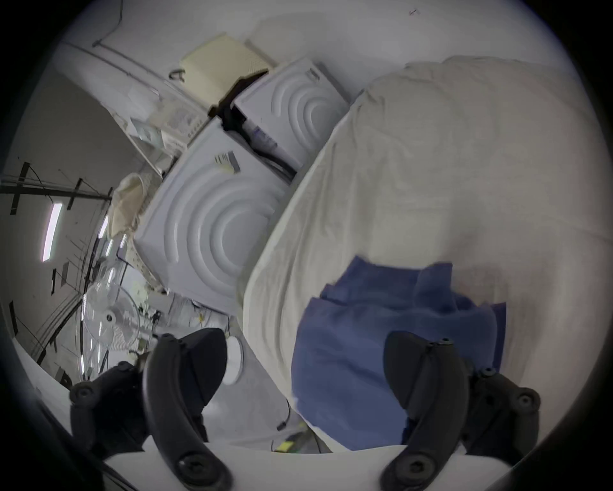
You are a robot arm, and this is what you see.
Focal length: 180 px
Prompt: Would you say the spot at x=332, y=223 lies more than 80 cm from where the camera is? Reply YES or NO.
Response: NO

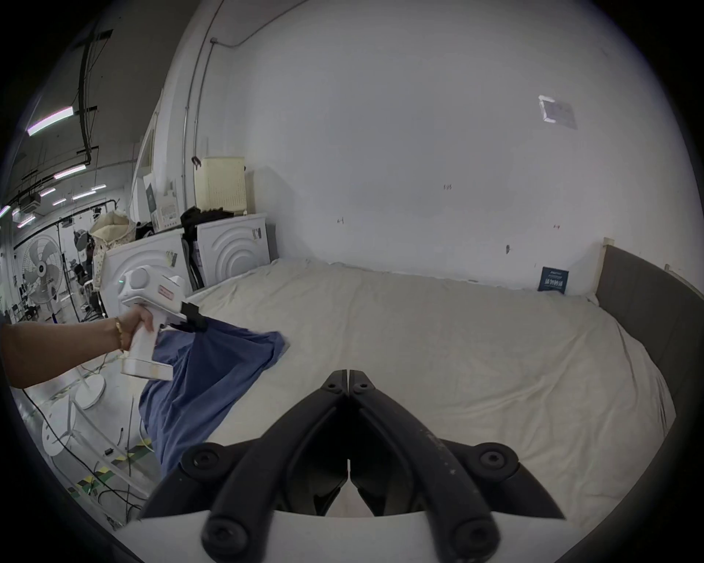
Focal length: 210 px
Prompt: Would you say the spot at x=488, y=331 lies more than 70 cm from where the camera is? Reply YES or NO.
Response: NO

